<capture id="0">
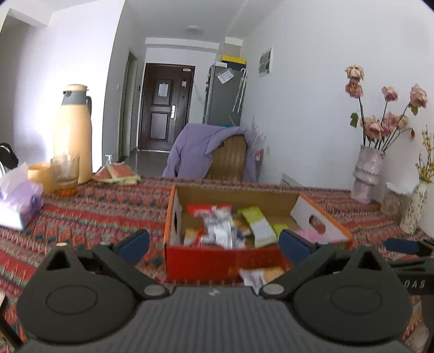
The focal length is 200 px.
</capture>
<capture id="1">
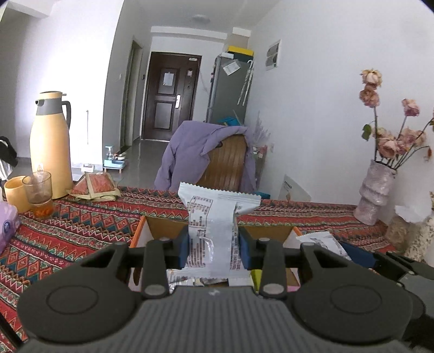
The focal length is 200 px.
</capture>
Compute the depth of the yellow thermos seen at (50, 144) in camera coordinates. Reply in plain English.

The yellow thermos seen at (50, 144) lies at roughly 0.42 m from the camera.

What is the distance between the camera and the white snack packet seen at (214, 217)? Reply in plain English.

The white snack packet seen at (214, 217) lies at roughly 0.14 m from the camera.

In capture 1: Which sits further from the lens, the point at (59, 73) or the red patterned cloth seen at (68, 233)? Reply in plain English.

Measured from the camera, the farther of the red patterned cloth seen at (68, 233) and the point at (59, 73) is the point at (59, 73).

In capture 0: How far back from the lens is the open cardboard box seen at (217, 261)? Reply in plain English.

The open cardboard box seen at (217, 261) has a depth from the camera of 0.26 m.

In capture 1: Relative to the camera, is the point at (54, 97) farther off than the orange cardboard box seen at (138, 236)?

Yes

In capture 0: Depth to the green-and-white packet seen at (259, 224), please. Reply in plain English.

The camera's distance to the green-and-white packet seen at (259, 224) comes out to 0.42 m.

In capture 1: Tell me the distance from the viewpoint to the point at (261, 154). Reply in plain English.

The range from the camera to the point at (261, 154) is 2.08 m.

